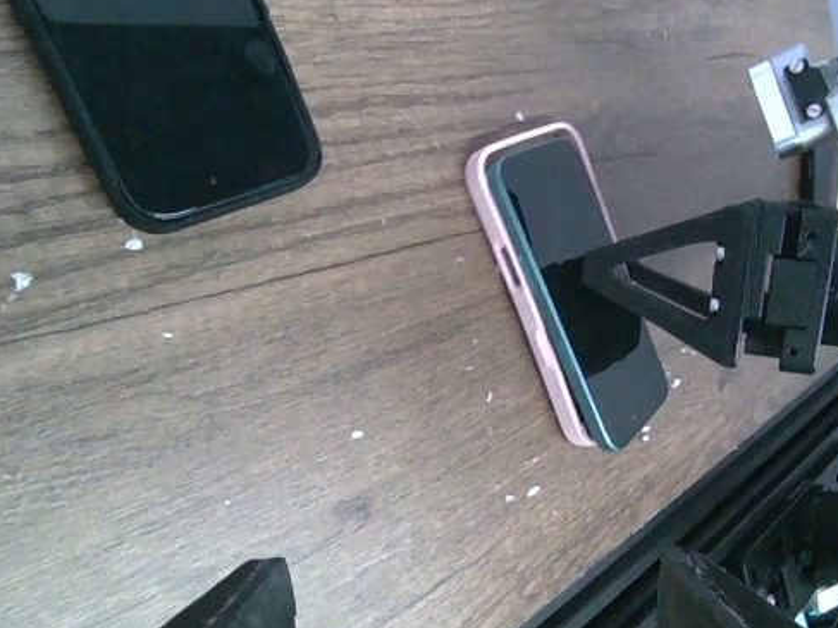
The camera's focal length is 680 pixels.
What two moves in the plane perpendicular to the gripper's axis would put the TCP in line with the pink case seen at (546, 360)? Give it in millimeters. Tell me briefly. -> Shift 34 mm to the right and 67 mm down.
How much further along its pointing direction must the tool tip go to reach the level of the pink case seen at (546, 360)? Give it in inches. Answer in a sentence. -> Along where the gripper points, the separation between its tips and the pink case seen at (546, 360) is 8.5 in.
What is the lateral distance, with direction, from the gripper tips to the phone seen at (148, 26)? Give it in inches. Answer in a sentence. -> The lateral shift required before the jaws line up with the phone seen at (148, 26) is 4.0 in to the left.
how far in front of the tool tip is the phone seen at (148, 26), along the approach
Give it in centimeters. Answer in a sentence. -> Looking down the gripper's axis, the fingertips are behind the phone seen at (148, 26) by 16.1 cm.
